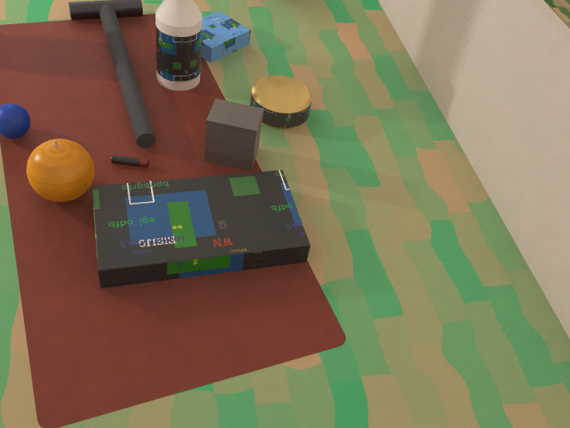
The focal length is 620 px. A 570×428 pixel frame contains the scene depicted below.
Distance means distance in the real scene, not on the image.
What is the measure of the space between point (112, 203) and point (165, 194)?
0.059 metres

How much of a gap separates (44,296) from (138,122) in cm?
26.4

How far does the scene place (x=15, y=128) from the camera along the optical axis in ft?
2.450

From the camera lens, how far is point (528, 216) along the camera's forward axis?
2.412ft

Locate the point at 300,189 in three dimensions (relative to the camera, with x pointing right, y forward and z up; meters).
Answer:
(0.020, 0.778, 0.031)

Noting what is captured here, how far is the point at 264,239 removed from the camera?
67.2 centimetres

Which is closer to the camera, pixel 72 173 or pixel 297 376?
pixel 297 376

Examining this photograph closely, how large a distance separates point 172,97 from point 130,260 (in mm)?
321

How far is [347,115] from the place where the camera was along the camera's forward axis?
0.896m

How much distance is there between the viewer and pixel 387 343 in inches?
25.13

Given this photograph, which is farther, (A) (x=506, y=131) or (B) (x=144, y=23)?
(B) (x=144, y=23)

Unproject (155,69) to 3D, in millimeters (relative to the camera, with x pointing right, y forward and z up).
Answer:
(-191, 910, 211)

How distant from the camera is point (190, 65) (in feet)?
2.819

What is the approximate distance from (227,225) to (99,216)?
13.7cm

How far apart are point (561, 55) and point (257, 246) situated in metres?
0.385

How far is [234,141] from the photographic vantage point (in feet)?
2.488

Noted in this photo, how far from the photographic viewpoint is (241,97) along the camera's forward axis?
89.2 centimetres

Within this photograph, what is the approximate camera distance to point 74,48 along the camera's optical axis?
0.919 meters

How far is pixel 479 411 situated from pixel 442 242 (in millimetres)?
216

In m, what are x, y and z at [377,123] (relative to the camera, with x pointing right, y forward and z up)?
(0.134, 0.892, 0.130)

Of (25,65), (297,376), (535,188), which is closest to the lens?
(297,376)

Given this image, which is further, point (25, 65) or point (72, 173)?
point (25, 65)

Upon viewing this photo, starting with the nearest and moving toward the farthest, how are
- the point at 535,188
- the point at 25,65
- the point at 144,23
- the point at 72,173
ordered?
1. the point at 72,173
2. the point at 535,188
3. the point at 25,65
4. the point at 144,23
